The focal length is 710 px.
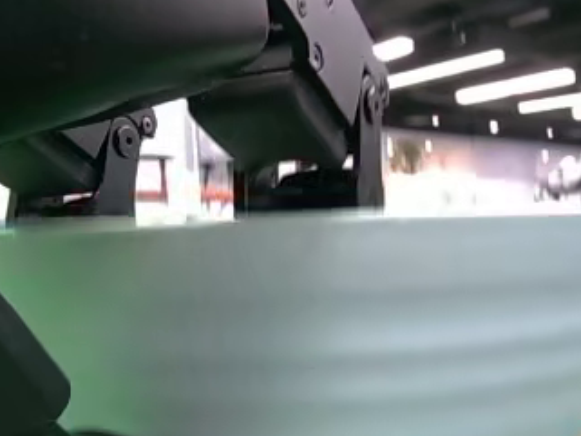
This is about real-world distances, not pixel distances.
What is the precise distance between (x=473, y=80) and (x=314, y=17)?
6597 mm

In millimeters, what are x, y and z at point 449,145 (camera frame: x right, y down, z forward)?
(1419, -642, 6365)

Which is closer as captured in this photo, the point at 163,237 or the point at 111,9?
the point at 111,9

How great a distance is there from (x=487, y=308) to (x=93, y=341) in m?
0.061

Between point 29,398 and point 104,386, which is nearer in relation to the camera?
point 29,398

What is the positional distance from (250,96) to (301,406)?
4.7 centimetres

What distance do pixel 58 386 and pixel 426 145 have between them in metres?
6.412

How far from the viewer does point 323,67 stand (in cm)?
10.4

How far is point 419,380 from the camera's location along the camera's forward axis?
10.8 cm

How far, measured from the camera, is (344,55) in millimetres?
110

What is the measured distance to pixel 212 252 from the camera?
0.099 metres

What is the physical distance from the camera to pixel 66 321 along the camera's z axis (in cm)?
11.1

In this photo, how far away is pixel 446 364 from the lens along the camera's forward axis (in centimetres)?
10.8

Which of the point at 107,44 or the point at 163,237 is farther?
the point at 163,237

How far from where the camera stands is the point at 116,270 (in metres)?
0.105

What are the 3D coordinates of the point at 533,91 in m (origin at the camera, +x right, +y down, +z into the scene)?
(2.190, -1.142, 6.450)

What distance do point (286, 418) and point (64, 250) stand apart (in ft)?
0.140

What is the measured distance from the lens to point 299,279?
100mm

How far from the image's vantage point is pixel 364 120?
116mm

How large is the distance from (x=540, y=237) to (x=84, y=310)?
0.072m

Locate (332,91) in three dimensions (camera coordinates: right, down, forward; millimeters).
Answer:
(6, -19, 107)
